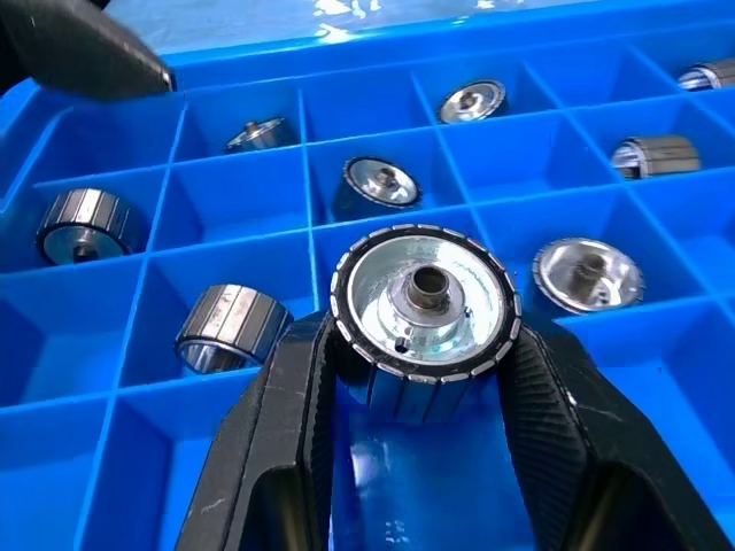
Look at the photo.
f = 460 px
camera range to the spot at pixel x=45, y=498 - 11.7 centimetres.
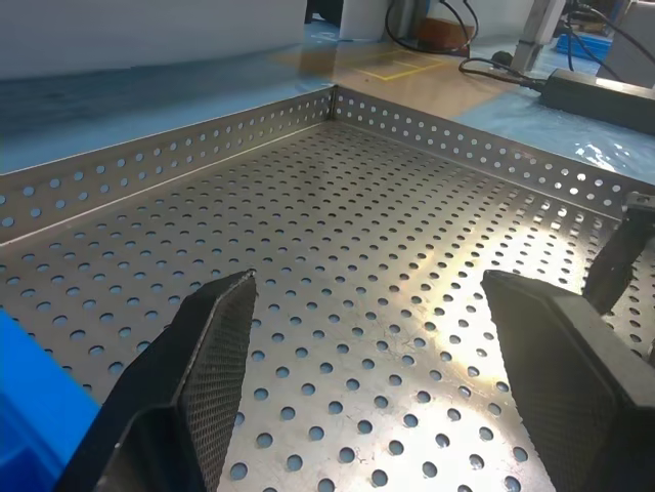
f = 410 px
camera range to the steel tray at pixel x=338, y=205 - 31.9 centimetres.
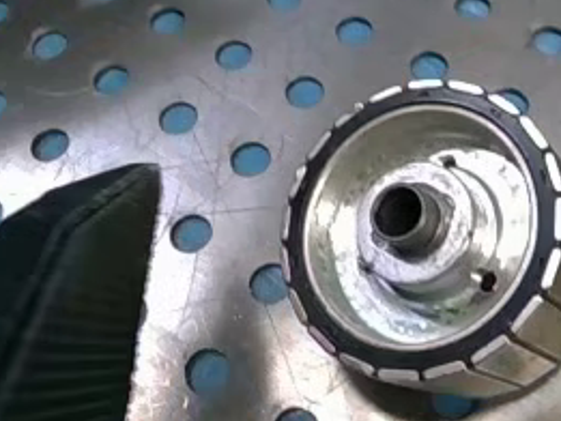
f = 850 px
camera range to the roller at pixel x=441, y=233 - 10.2 centimetres.
